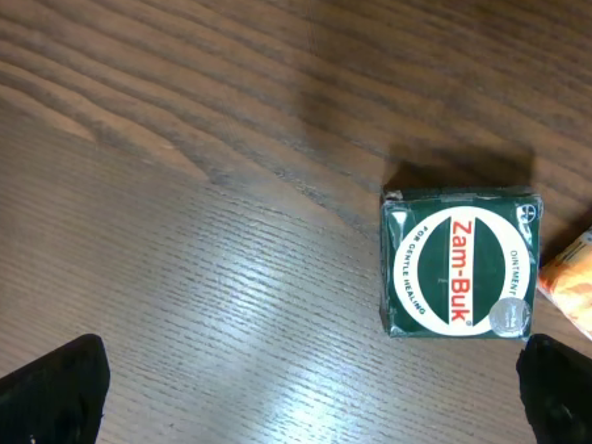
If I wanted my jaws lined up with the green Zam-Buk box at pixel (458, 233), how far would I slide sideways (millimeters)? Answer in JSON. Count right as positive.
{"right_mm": 61}
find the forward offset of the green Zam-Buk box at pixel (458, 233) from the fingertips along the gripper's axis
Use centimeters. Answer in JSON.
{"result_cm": 8.0}
